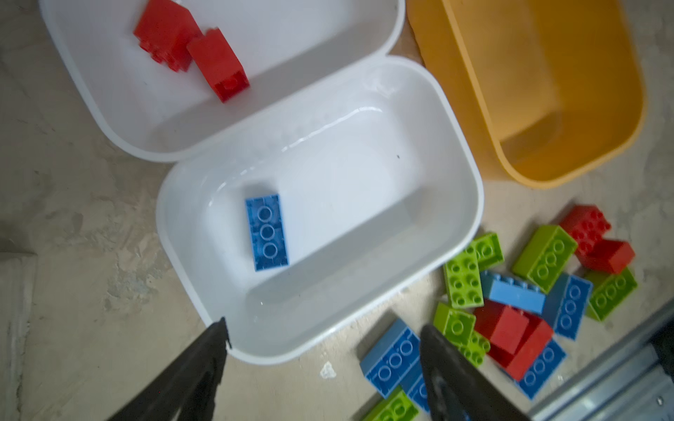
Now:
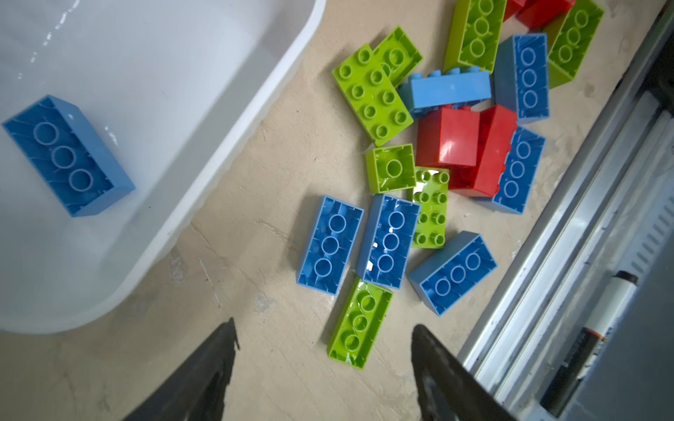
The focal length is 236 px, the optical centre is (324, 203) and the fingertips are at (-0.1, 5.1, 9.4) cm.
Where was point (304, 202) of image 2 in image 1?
[384, 315]
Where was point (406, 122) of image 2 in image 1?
[479, 304]
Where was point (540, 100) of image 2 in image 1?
[572, 325]
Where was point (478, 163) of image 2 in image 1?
[515, 353]
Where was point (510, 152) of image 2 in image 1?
[539, 354]
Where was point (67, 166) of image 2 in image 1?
[267, 238]
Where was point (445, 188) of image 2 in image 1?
[483, 352]
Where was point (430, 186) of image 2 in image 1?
[474, 346]
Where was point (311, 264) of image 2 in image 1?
[377, 366]
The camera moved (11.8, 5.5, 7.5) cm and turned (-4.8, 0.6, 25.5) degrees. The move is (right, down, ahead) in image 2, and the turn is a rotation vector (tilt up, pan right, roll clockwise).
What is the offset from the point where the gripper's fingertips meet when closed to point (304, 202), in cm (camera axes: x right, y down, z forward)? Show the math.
Match in image 1: (384, 315)
Lens distortion: small
Corrected for the turn = (384, 315) rotated by (4.8, -0.6, -25.5) degrees = (416, 257)
Shift in x = 416 - 304 = 112 px
Pixels from centre = 416 - 324 = 92 px
Depth = (focal length × move right - pixels from centre × move ahead) / shift = (236 × 11.8 - 92 × 7.5) / 112 = (2784.8 - 690) / 112 = 2094.8 / 112 = 18.7 cm
Right of the camera = (x - centre x) × depth / focal length = (304 - 324) × 18.7 / 236 = -1.6 cm
Down from the camera = (y - centre y) × depth / focal length = (202 - 203) × 18.7 / 236 = -0.1 cm
From the fingertips = (right, down, depth) - fingertips = (-1.6, -0.1, 18.7) - (-0.1, 5.1, 9.4) = (-1.5, -5.2, 9.3) cm
Between the fingers? no
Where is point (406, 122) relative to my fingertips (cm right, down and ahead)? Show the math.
Match in image 1: (479, 304)
Lens distortion: small
Corrected for the turn = (479, 304) rotated by (4.8, -0.6, -25.5) degrees = (496, 208)
Shift in x = 496 - 406 = 90 px
Pixels from centre = 496 - 324 = 172 px
Depth = (focal length × move right - pixels from centre × move ahead) / shift = (236 × 11.8 - 172 × 7.5) / 90 = (2784.8 - 1290) / 90 = 1494.8 / 90 = 16.6 cm
Right of the camera ≈ 5.8 cm
Down from the camera ≈ -5.3 cm
From the fingertips = (right, down, depth) - fingertips = (5.8, -5.3, 16.6) - (-0.1, 5.1, 9.4) = (5.9, -10.4, 7.2) cm
Between the fingers? no
